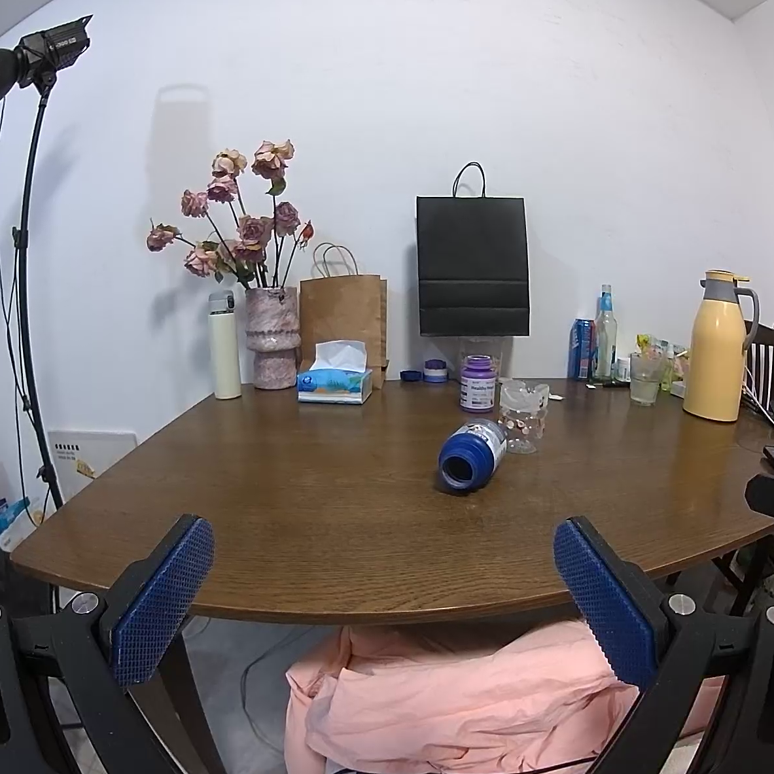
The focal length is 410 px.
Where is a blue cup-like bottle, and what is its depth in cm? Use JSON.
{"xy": [472, 456], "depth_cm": 41.1}
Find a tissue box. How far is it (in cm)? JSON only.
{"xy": [334, 376], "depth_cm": 79.4}
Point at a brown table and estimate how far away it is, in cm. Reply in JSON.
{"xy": [288, 508], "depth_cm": 40.4}
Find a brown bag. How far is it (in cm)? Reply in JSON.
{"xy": [343, 318], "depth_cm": 92.8}
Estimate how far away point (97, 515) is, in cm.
35.5
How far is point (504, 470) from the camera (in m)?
0.489
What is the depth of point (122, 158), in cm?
84.6
